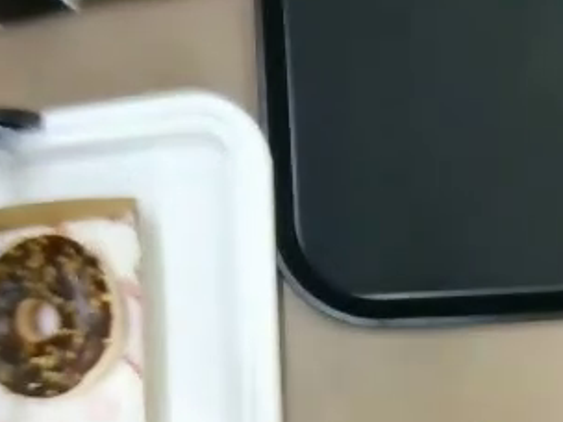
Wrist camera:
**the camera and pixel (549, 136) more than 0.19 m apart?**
yes

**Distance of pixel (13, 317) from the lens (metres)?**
0.342 m

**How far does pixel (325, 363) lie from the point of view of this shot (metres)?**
0.345 m

